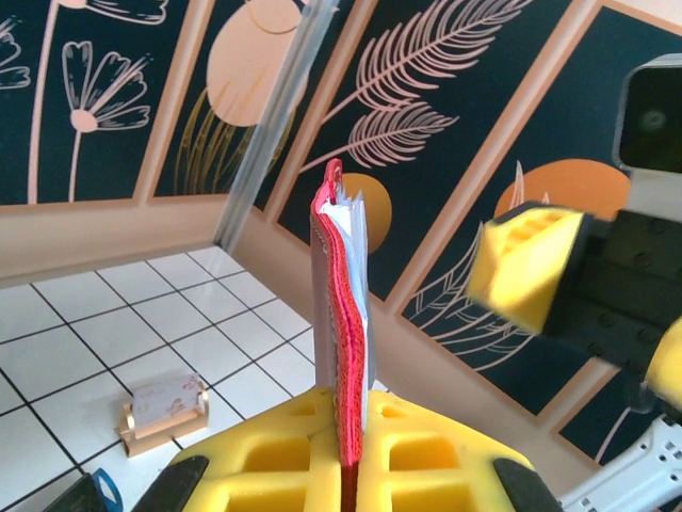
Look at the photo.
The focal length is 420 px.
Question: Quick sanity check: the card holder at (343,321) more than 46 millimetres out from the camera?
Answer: yes

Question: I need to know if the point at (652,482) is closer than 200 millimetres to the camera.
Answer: no

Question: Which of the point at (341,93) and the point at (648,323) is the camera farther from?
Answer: point at (341,93)

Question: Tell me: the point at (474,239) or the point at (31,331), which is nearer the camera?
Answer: point at (31,331)

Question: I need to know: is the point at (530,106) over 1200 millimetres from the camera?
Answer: no

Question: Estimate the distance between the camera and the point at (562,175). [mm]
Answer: 684

